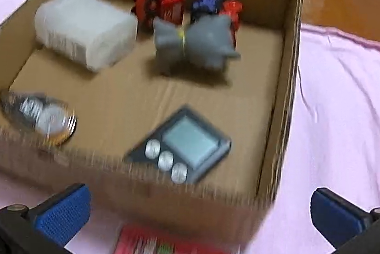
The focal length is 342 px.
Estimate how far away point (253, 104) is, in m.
0.291
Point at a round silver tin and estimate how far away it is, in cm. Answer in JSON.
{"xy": [41, 110], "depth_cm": 25.5}
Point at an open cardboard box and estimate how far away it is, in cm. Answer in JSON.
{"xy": [204, 202], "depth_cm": 17.8}
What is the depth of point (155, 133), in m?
0.256
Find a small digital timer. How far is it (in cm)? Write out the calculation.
Position in the image: (183, 142)
Edge pixels: (156, 128), (204, 177)
Span in pixels = √((204 − 156)² + (177 − 128)²) = 69 px
Actual span ≈ 5.3 cm
Depth = focal length × actual span ÷ span in pixels = 342 × 5.3 ÷ 69 = 26.3 cm
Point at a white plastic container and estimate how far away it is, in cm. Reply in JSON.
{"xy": [85, 35], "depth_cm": 27.7}
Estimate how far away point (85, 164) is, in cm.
18.3
